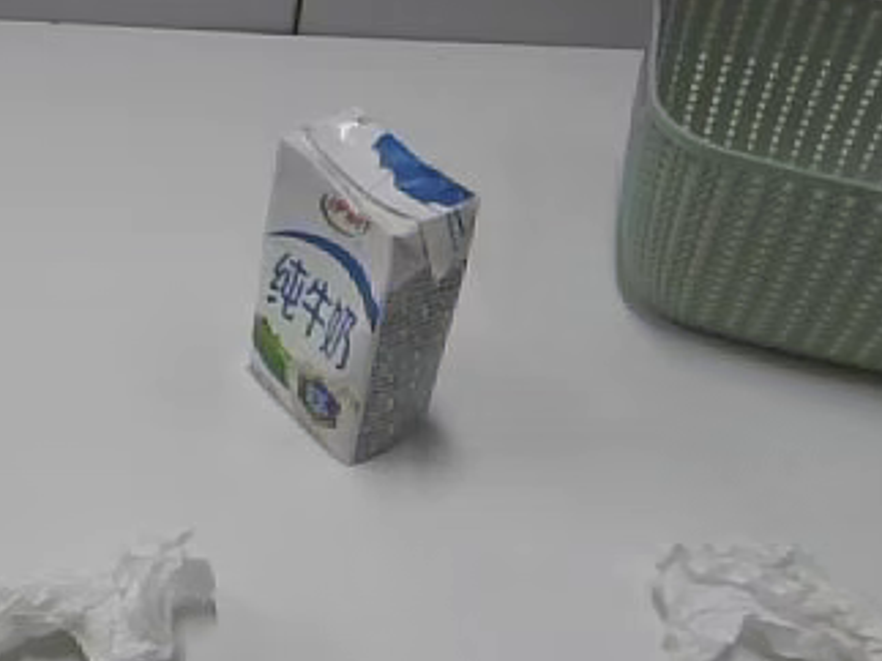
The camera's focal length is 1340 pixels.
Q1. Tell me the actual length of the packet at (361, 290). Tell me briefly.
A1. 113 millimeters, roughly.

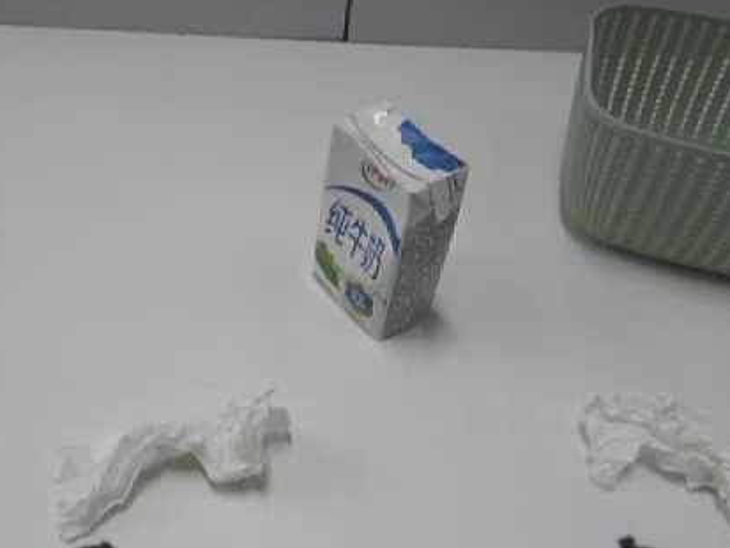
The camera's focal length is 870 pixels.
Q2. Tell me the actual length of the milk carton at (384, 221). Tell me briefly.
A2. 111 millimeters, roughly.

